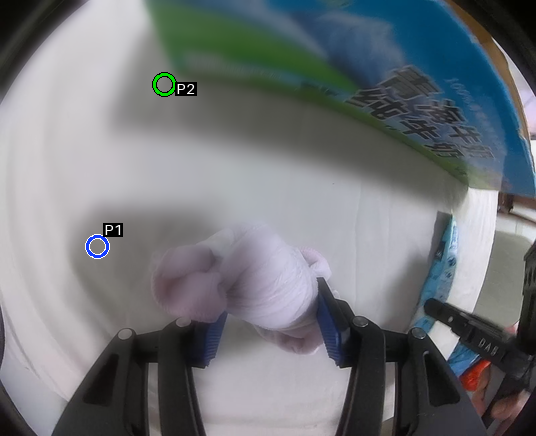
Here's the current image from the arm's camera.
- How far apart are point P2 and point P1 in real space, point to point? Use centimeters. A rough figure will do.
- 14 cm.
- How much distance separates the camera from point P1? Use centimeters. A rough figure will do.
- 12 cm.
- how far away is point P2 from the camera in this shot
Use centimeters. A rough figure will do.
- 12 cm.
